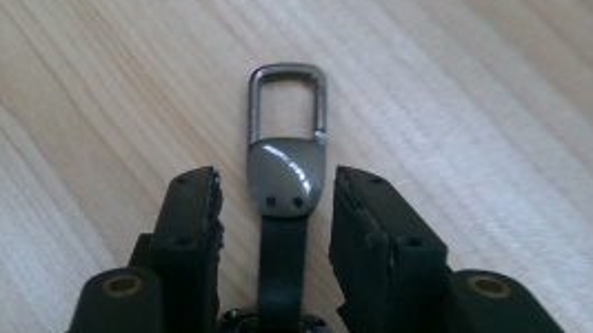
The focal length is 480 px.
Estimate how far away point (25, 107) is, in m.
0.147
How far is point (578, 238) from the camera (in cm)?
12.1
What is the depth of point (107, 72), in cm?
14.5
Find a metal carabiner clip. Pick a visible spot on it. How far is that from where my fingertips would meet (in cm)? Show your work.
Where the fingertips would meet: at (272, 207), depth ~ 11.2 cm
Metal carabiner clip: at (285, 158), depth ~ 12.5 cm
Ahead = object depth - fingertip depth = 12.5 - 11.2 = 1.3 cm
Right of the fingertips ~ 0.4 cm
Down from the fingertips ~ -1.2 cm
Total distance = sqrt(ahead**2 + right**2 + down**2) = sqrt(1.3**2 + 0.4**2 + (-1.2)**2) = 1.8 cm
